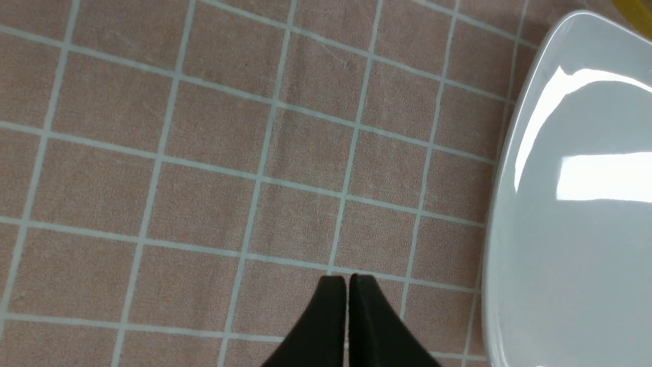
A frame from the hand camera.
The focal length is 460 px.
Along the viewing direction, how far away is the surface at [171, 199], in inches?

Estimated at 8.6 inches.

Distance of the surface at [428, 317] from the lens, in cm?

27.0 centimetres or so.

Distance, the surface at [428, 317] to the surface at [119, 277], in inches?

Somewhere around 6.6 inches.

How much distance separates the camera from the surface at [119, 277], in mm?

Somewhere near 210 millimetres.

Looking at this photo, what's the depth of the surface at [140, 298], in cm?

It's roughly 21.4 centimetres from the lens.

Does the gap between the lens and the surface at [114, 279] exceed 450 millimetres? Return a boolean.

False

